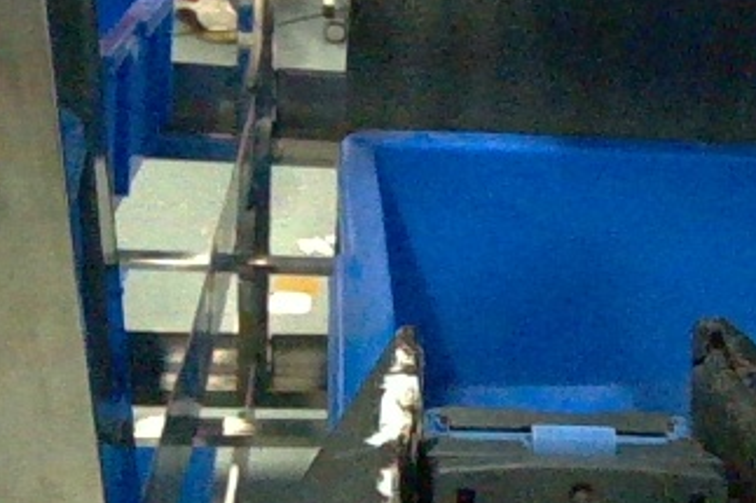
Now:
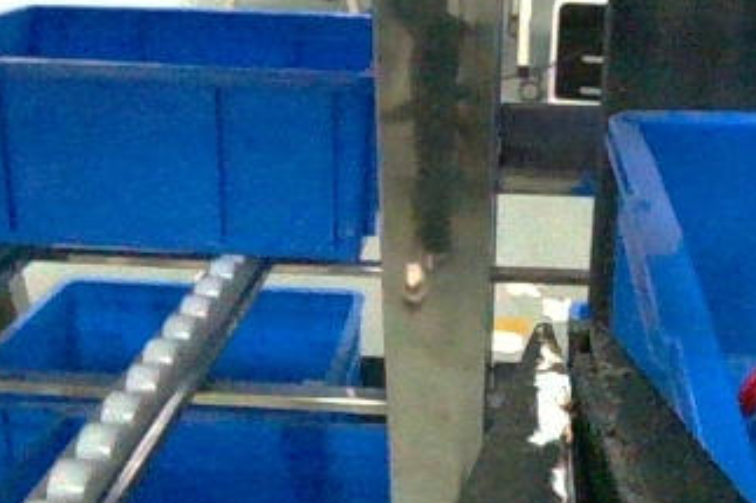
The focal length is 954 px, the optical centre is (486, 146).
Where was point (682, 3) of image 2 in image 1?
[428, 10]
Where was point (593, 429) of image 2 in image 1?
on the gripper
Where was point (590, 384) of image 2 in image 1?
on the gripper
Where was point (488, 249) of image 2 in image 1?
[92, 391]
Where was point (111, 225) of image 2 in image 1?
out of view
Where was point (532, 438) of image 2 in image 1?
on the gripper
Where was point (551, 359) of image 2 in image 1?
on the gripper
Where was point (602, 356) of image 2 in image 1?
on the gripper
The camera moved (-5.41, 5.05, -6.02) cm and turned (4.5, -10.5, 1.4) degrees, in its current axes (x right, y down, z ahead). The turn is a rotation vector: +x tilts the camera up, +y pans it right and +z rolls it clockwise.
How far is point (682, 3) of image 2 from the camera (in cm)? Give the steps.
Match in image 1: (428, 10)
Lens distortion: small
Without the rotation = (428, 10) rotated by (-4.5, 10.5, -1.4) degrees = (601, 85)
Parallax in y = 85 - 3 = 82 px
Pixels from centre = 85 - 146 = -61 px
Depth = (focal length · move down - pixels from centre · move ahead) / parallax = (954 · 5.05 - (-61) · (-6.02)) / 82 = (4817.7 - 367.22) / 82 = 4450.48 / 82 = 54.3 cm
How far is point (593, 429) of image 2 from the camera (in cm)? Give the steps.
Match in image 1: it moves with the camera, so can't triangulate
Depth ≈ 8.2 cm
